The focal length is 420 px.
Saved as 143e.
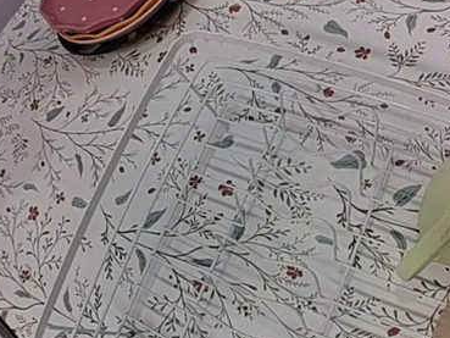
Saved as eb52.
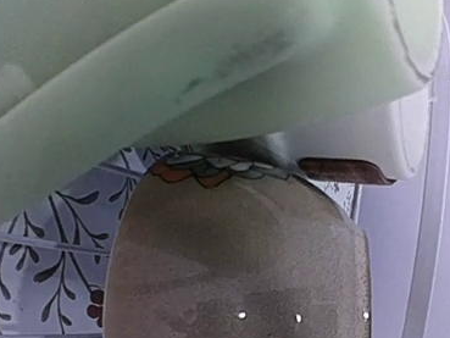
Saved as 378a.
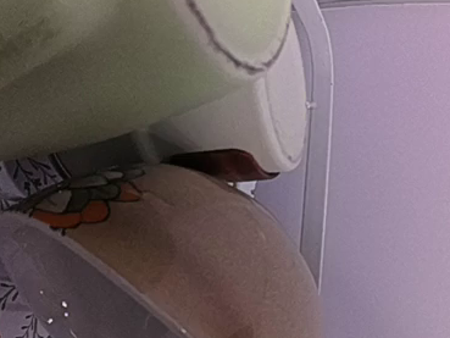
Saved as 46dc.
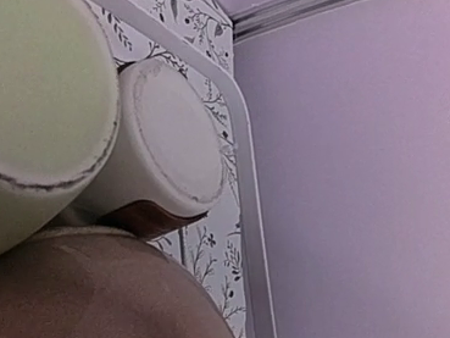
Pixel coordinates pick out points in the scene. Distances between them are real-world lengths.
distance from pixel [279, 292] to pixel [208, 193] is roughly 31cm
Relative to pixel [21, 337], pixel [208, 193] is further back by 7cm.
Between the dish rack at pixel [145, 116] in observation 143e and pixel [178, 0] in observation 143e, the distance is 16cm.
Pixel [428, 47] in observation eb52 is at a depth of 7cm.
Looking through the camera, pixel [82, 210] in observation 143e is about 45cm away.
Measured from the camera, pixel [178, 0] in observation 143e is 50cm away.
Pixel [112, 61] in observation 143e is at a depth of 52cm.
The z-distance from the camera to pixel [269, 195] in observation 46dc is 49cm.
